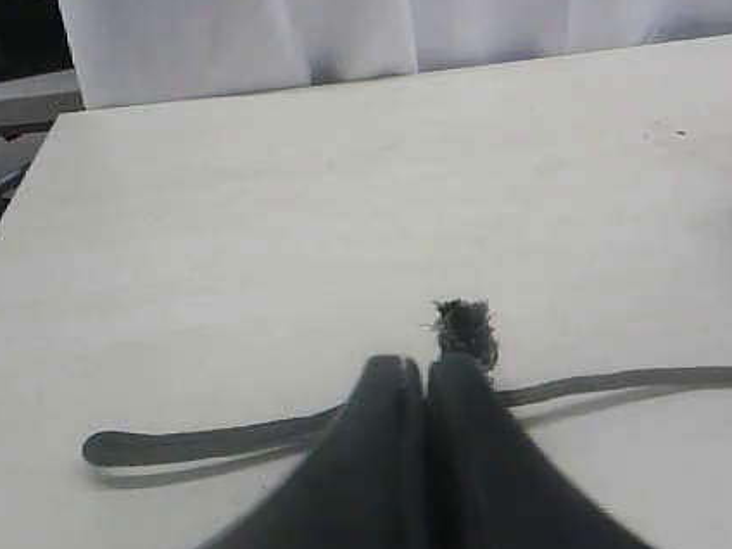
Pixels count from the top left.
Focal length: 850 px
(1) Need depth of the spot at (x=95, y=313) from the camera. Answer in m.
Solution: Approx. 0.476 m.
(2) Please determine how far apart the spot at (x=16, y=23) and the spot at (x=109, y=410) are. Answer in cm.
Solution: Approx. 56.1 cm.
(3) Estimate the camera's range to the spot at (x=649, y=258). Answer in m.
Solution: Approx. 0.449 m.
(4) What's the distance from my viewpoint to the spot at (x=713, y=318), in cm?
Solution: Approx. 40.3 cm.
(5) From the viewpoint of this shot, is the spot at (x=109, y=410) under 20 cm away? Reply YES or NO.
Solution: NO.
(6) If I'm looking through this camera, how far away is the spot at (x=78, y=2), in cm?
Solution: Approx. 63.0 cm.
